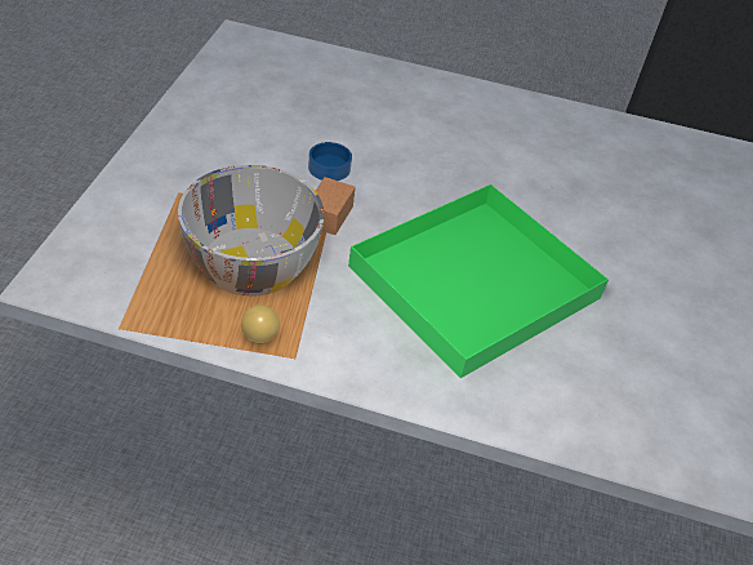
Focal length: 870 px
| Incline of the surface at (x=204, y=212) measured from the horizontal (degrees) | 73° |
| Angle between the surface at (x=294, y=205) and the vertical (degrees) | 15° |
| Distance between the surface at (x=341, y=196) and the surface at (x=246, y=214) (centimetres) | 13.2 cm |
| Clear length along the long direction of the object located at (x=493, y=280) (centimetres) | 25.0 cm |
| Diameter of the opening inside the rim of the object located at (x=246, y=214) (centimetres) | 17.3 cm |
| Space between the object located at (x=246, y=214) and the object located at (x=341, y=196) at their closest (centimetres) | 1.9 cm |
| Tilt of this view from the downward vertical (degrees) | 45° |
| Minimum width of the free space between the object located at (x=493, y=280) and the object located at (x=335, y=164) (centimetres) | 15.2 cm |
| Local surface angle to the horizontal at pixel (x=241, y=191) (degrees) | 76° |
